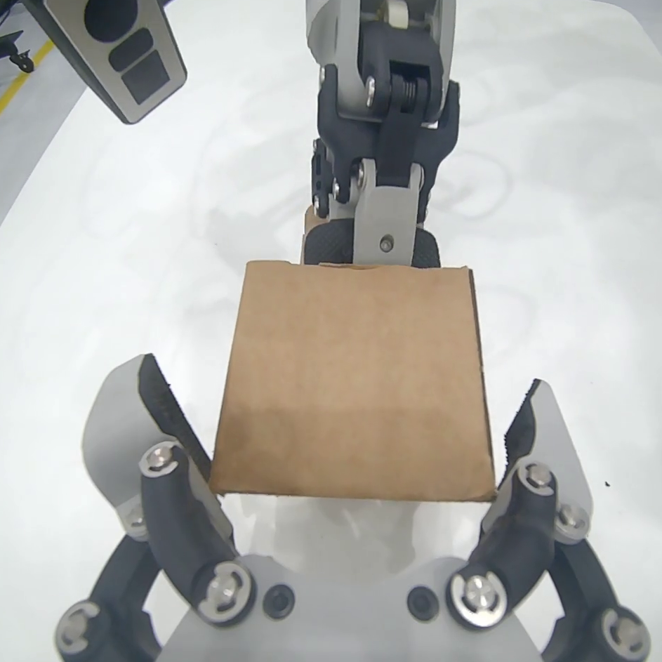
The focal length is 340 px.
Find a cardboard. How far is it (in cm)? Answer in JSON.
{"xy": [356, 392], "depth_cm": 10.2}
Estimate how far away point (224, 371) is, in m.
0.189
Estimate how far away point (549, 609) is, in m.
0.143
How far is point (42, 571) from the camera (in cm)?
15.2
